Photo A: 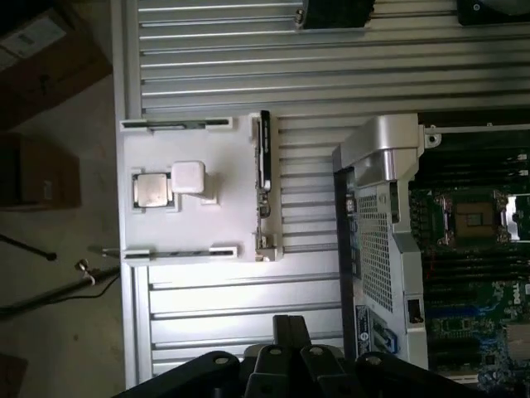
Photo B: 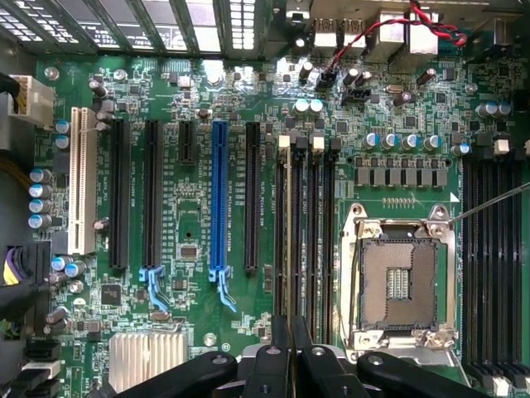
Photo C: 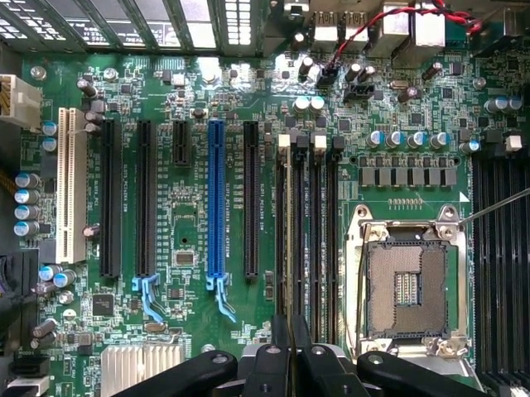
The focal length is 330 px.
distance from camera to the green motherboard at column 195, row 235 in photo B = 21 centimeters
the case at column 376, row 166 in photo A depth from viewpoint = 30 centimeters
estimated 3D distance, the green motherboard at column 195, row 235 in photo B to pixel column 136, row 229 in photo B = 4 centimeters
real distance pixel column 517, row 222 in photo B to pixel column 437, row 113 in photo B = 9 centimeters
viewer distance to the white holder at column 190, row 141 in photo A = 43 centimeters
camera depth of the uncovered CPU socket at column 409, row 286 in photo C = 20 centimeters
